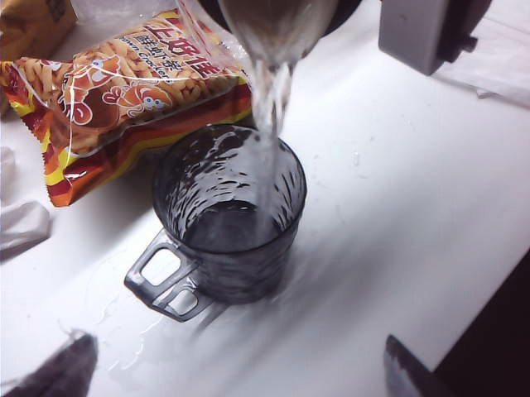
[request] Which vertical adjustment, up or down in the camera picture, aims the jaws straight at the snack bag at 125,92?
[reply] Up.
[request] By how much should the gripper move forward to bring its tips level with the snack bag at 125,92 in centimeters?
[reply] 18.8 centimetres.
[request] Lateral offset direction of the snack bag at 125,92 relative to the TCP: left or right?
[reply] Left.
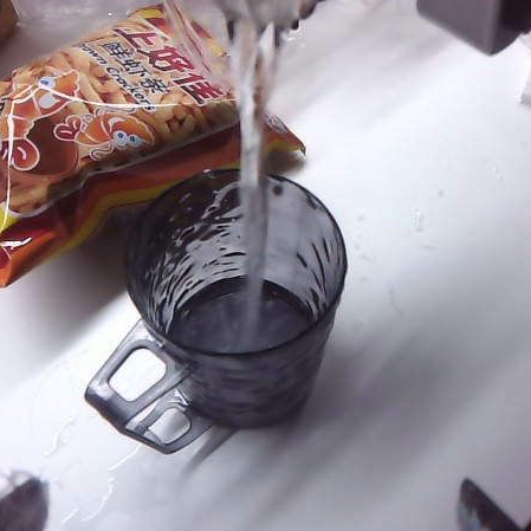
[request] Which vertical adjustment, up or down in the camera picture, aims the jaws straight at the snack bag at 88,131?
[reply] Up.
[request] By how much should the gripper move forward to bring its tips level with the snack bag at 88,131 in centimeters?
[reply] 18.6 centimetres.
[request] Lateral offset direction of the snack bag at 88,131 relative to the TCP: left or right?
[reply] Left.
